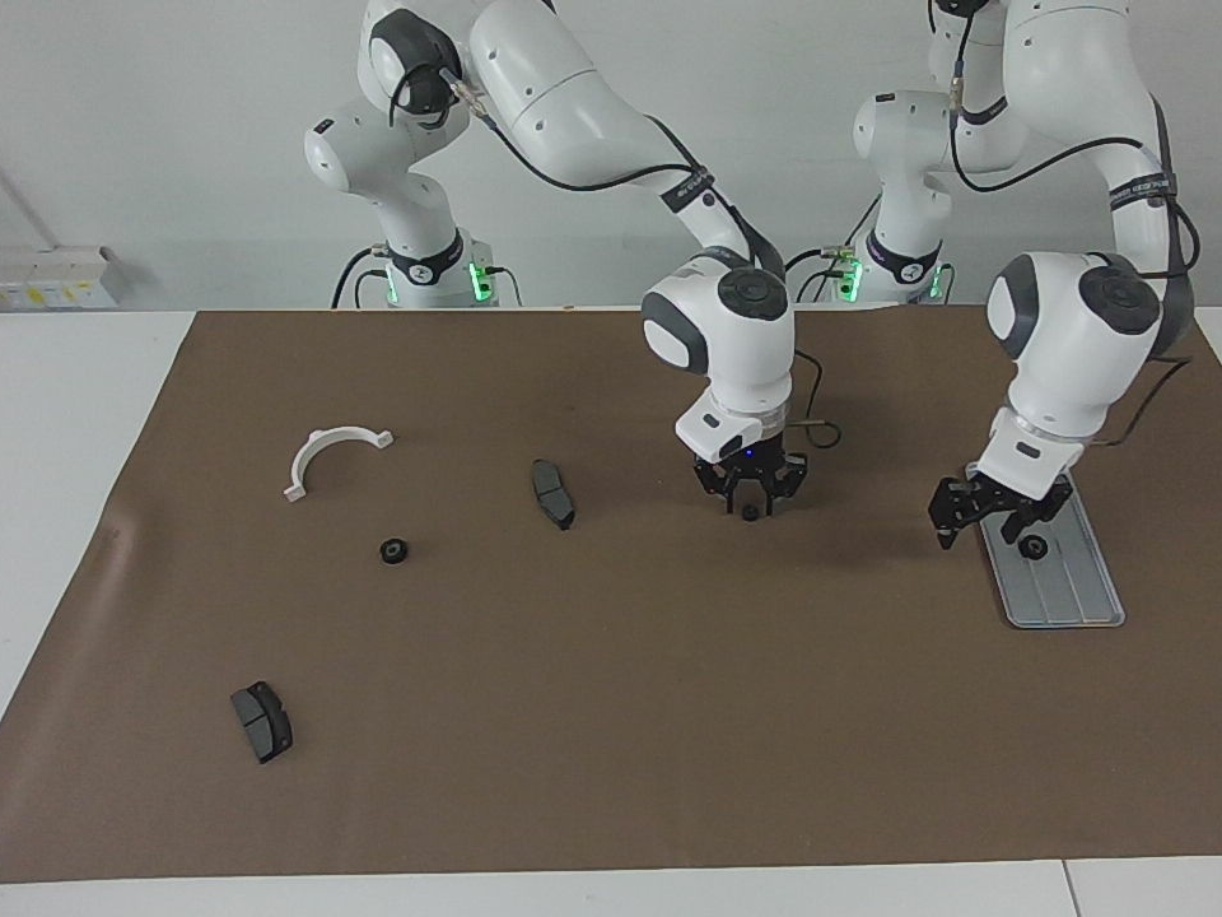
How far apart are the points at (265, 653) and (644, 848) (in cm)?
48.5
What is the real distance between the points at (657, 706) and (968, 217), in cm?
155.0
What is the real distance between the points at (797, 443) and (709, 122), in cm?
92.0
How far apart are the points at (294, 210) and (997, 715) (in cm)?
177.1
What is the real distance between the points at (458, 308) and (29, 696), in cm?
79.9
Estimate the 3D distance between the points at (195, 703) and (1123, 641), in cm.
106.5
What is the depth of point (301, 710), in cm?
86.2
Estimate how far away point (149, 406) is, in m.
1.106
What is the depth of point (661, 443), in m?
1.085
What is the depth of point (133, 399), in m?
1.112
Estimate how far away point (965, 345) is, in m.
1.202
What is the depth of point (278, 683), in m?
0.879
